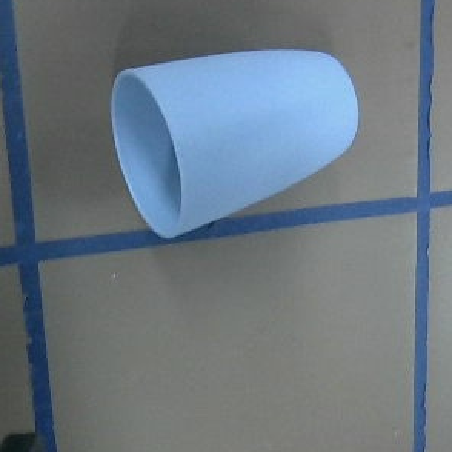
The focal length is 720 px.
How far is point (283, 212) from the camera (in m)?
0.406
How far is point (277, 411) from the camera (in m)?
0.430
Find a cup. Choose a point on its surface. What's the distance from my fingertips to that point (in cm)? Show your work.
Where the fingertips would meet: pixel (259, 444), depth ≈ 15.9 cm
Cup: pixel (217, 132), depth ≈ 30.7 cm
Ahead = object depth − fingertip depth = 30.7 − 15.9 = 14.8 cm
Right of the fingertips ≈ -0.7 cm
Down from the fingertips ≈ -9.7 cm
Distance = √(ahead² + right² + down²) = √(14.8² + (-0.7)² + (-9.7)²) = 17.7 cm
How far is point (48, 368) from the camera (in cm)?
37.4
